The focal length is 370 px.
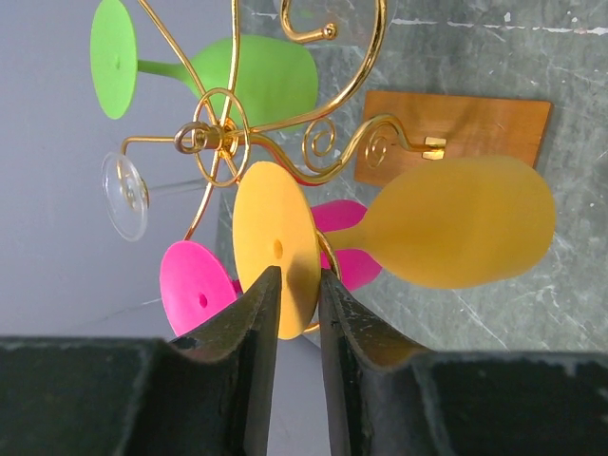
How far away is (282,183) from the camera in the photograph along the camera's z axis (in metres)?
0.15

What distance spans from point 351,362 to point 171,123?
2.148 ft

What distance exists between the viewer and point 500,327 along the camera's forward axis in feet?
1.43

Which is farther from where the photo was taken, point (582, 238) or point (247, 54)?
point (582, 238)

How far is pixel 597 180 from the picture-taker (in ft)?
1.15

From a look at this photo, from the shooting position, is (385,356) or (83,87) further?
(83,87)

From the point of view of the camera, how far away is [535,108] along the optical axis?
35.9cm

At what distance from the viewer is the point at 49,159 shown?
52.3 cm

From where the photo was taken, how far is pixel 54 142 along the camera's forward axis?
51.9 cm

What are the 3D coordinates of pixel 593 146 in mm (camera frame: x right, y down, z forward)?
(276, -80, 350)

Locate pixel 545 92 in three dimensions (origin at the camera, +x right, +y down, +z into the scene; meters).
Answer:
(0.243, -0.138, 0.367)

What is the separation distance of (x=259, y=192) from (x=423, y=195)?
0.09 meters

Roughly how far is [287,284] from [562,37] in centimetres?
38.2

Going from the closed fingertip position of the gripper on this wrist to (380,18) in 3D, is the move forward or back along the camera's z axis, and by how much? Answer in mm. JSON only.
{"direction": "back", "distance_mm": 28}

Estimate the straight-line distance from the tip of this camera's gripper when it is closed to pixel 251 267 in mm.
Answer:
37

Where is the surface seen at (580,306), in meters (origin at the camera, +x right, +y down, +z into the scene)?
(0.285, 0.078, 0.377)

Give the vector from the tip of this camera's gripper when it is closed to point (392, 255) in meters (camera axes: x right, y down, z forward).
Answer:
(0.044, -0.006, 0.039)

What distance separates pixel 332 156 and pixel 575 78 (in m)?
0.30

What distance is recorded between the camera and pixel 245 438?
7.5 centimetres

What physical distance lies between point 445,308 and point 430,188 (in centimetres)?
33.3

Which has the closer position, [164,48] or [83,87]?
[83,87]

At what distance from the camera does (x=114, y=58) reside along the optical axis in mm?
254

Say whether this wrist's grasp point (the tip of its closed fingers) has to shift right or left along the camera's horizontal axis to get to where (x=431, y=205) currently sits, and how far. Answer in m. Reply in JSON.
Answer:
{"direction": "right", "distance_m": 0.064}

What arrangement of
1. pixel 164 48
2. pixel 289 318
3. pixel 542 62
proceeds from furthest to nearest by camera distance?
1. pixel 164 48
2. pixel 542 62
3. pixel 289 318

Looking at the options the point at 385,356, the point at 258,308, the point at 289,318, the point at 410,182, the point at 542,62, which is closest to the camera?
the point at 385,356

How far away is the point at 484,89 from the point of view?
405 millimetres

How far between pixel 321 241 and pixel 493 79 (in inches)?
13.95
